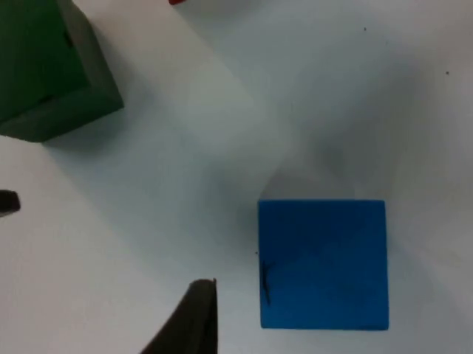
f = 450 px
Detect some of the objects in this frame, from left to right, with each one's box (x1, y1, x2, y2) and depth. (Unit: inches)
- green cube: [0, 0, 123, 142], 7.0 in
- blue cube: [259, 200, 389, 330], 6.7 in

